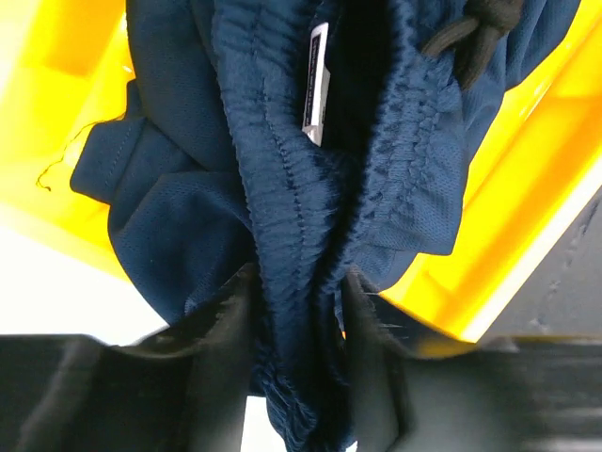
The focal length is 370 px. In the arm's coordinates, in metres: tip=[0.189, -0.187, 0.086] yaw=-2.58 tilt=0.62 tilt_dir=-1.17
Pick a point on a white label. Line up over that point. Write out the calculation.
White label: at (318, 75)
Where the gripper would land: (299, 272)
Gap right in the picture ≈ 0.005 m
Gap up in the picture ≈ 0.072 m
Picture right, in the arm's axes = (cos(yaw), sin(yaw)) = (cos(-2.58), sin(-2.58)) = (-0.846, -0.533)
Picture up, in the arm's axes = (-sin(yaw), cos(yaw)) = (0.533, -0.846)
Move = gap right · picture right + gap up · picture up = 0.005 · (-0.846, -0.533) + 0.072 · (0.533, -0.846) = (0.034, -0.064) m
Goal = tip + move = (0.189, -0.187) + (0.034, -0.064) = (0.223, -0.251) m
Length of the move = √(0.034² + (-0.064)²) = 0.072 m
Lined up before the move (within 0.02 m)? 0.072 ≥ 0.02, so no
